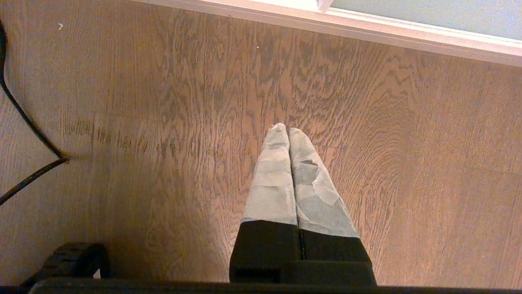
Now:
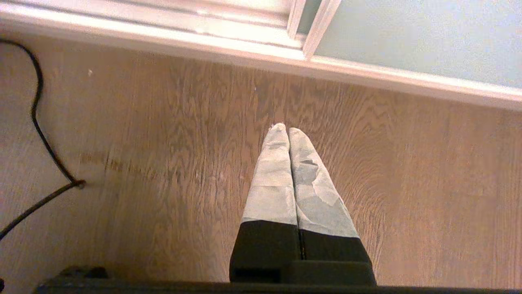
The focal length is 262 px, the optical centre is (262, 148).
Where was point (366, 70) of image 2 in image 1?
[393, 25]
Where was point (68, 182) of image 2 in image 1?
[54, 156]
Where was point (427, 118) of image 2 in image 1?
[457, 84]
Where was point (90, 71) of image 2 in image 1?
[60, 24]
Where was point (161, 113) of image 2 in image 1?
[149, 77]
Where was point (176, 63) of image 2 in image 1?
[163, 14]
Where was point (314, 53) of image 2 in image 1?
[330, 5]
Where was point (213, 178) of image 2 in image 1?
[211, 150]
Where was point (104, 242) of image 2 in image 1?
[99, 216]
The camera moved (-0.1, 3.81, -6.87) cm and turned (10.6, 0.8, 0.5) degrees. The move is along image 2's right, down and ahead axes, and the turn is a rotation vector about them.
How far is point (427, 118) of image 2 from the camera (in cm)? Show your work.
Same point in image 1: (457, 84)
Lens distortion: small
With the camera's turn undone = (457, 84) rotated by (-10.6, -0.8, -0.5) degrees = (446, 132)
Shift in x = 446 - 427 = 19 px
Pixels from centre = 446 - 262 = 184 px
Depth = (focal length * move right - pixels from centre * move ahead) / shift = (262 * (-0.1) - 184 * (-6.87)) / 19 = (-26.2 - (-1264.08)) / 19 = 1237.88 / 19 = 65.2 cm
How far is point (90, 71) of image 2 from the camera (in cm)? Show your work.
Same point in image 1: (60, 24)
Lens distortion: small
With the camera's turn undone = (60, 24) rotated by (-10.6, -0.8, -0.5) degrees = (67, 80)
Shift in x = 67 - 90 = -23 px
Pixels from centre = 67 - 262 = -195 px
Depth = (focal length * move right - pixels from centre * move ahead) / shift = (262 * (-0.1) - (-195) * (-6.87)) / (-23) = (-26.2 - 1339.65) / (-23) = -1365.85 / (-23) = 59.4 cm
